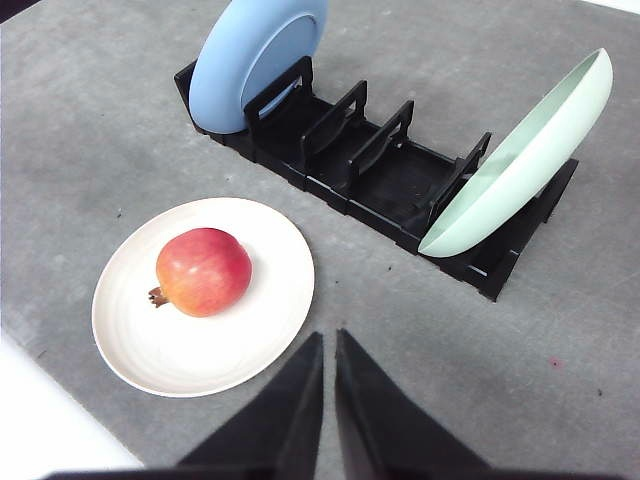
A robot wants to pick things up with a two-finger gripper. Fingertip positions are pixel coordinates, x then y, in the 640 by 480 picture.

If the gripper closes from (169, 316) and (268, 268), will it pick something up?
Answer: No

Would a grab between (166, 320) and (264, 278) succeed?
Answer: No

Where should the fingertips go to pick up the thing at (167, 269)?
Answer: [[157, 301], [250, 246]]

